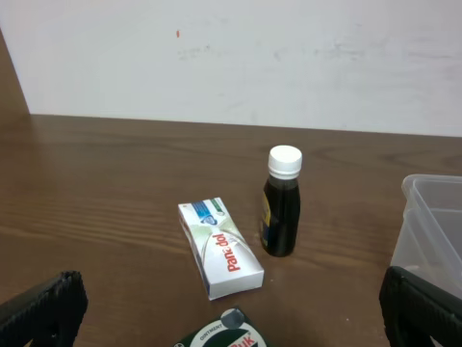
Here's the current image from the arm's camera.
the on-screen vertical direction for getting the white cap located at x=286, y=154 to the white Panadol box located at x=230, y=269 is down
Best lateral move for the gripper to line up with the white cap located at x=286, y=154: right.
